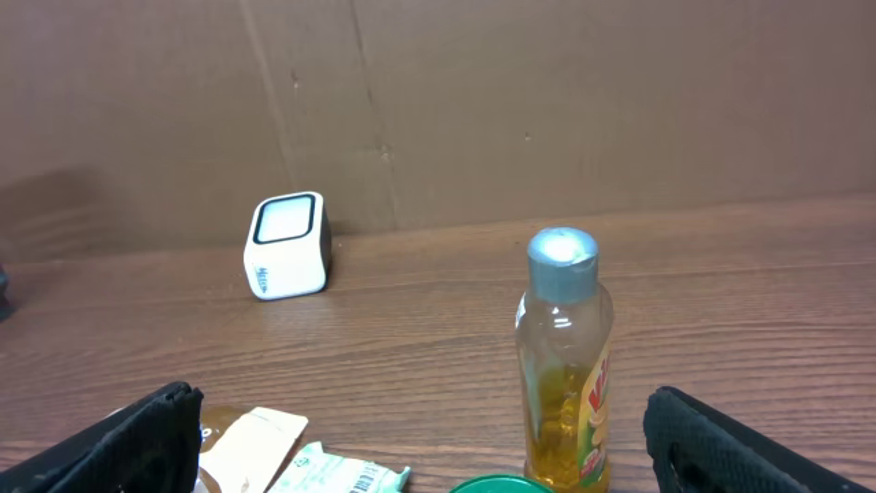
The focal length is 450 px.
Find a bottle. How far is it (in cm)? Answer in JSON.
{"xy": [564, 310], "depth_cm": 19.8}
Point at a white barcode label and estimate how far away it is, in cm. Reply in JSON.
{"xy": [370, 473], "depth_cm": 27.0}
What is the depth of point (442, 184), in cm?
61.6
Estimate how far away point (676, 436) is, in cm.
8.2
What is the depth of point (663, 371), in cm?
33.4
